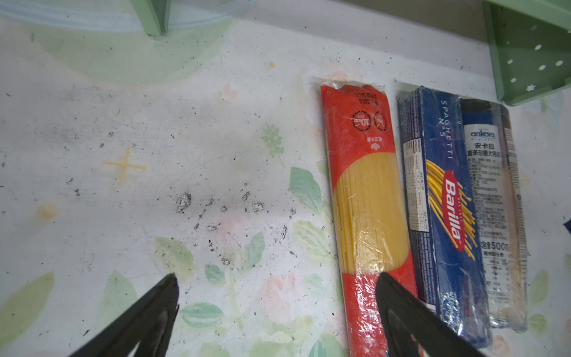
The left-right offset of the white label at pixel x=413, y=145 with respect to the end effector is 15.8 centimeters right.
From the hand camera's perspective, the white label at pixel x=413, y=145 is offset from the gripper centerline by 0.9 centimeters up.
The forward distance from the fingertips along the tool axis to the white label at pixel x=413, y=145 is 16.2 centimeters.
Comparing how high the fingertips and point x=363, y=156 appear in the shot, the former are lower.
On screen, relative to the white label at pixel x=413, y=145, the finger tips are lower.
